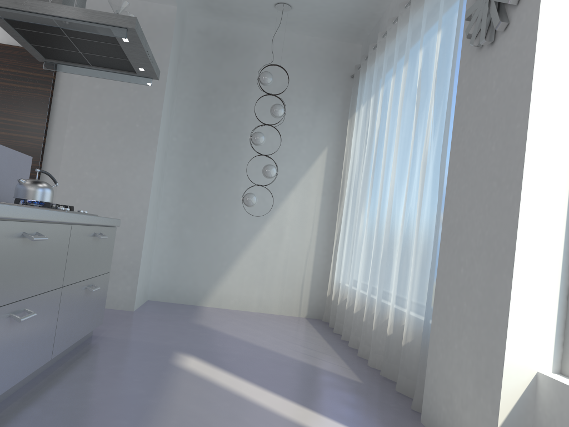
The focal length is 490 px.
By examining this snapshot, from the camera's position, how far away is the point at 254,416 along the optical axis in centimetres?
251

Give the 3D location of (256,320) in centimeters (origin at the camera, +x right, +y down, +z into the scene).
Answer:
(-31, 117, 541)

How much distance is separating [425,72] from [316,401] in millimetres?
2397

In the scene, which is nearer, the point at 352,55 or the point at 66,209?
the point at 66,209

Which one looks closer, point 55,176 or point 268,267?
point 55,176

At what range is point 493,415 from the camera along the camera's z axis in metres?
2.06

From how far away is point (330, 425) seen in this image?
2517mm

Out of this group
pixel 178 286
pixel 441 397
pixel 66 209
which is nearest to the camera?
pixel 441 397

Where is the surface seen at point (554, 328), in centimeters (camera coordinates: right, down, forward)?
(113, 48, 206)

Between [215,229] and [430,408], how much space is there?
3.81 m

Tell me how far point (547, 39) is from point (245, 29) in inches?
181

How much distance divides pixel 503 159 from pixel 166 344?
2.75m

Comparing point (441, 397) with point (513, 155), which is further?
point (441, 397)

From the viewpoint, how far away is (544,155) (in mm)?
2088

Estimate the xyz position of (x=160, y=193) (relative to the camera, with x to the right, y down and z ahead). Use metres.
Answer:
(-1.44, -0.24, 5.72)

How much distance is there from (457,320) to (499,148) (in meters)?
0.87

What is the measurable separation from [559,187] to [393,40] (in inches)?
115

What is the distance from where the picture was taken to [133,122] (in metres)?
5.09

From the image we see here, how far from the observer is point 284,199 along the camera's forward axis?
6.09 metres

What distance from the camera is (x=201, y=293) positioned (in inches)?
234

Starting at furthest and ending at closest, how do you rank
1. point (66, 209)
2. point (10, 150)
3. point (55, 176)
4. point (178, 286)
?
point (178, 286)
point (55, 176)
point (10, 150)
point (66, 209)

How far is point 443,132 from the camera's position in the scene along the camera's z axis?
3215 mm

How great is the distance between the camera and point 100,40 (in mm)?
3194
